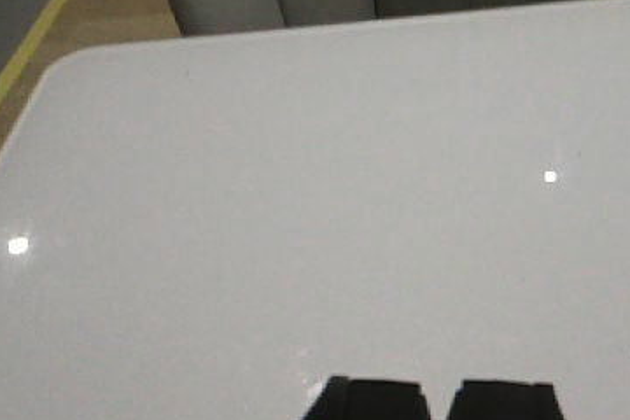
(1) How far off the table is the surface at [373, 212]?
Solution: 0.000 meters
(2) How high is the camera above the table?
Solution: 0.390 meters
